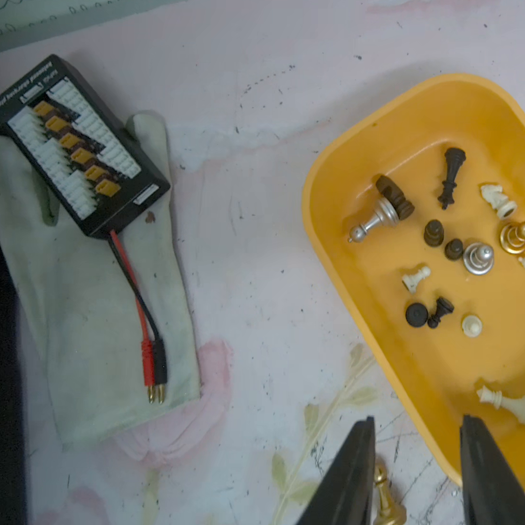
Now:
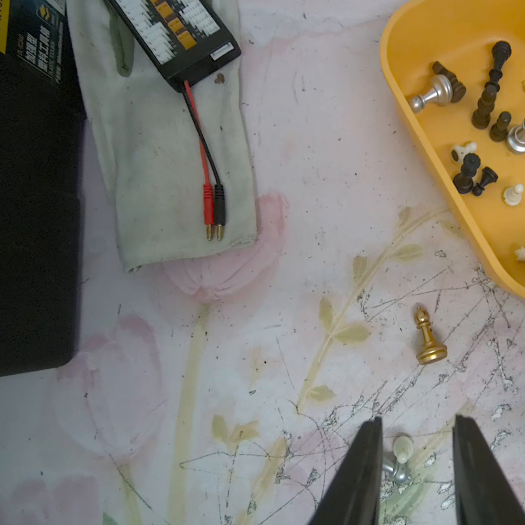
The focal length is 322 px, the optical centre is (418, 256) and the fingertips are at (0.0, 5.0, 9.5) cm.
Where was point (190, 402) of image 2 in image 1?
out of view
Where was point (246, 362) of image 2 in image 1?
out of view
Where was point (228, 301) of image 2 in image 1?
[177, 464]
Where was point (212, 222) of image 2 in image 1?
[153, 382]
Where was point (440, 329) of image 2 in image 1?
[400, 481]
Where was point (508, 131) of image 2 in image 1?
[463, 251]
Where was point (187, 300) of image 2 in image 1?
[135, 467]
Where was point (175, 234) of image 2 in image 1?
[114, 405]
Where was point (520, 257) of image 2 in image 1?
[483, 399]
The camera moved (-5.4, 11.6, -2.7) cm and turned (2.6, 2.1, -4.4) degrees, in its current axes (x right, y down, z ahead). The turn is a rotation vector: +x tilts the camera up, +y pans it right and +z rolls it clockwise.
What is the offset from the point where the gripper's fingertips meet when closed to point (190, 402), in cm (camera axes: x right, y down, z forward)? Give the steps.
Same point in image 1: out of view, so can't triangulate
Depth by eye ≈ 25.4 cm
Right of the camera ≈ -18.0 cm
Down from the camera ≈ 10.8 cm
Offset = (right, down, depth) − fingertips = (-18.0, 10.8, 25.4) − (0.0, 5.0, 9.5) = (-18.0, 5.8, 15.9) cm
If I closed now, would that point be between the fingertips? no
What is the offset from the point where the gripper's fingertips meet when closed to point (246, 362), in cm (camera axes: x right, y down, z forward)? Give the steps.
Same point in image 1: out of view, so can't triangulate
Depth by eye ≈ 26.0 cm
Right of the camera ≈ -13.9 cm
Down from the camera ≈ 8.1 cm
Offset = (right, down, depth) − fingertips = (-13.9, 8.1, 26.0) − (0.0, 5.0, 9.5) = (-13.9, 3.1, 16.5) cm
If I closed now, would that point be between the fingertips? no
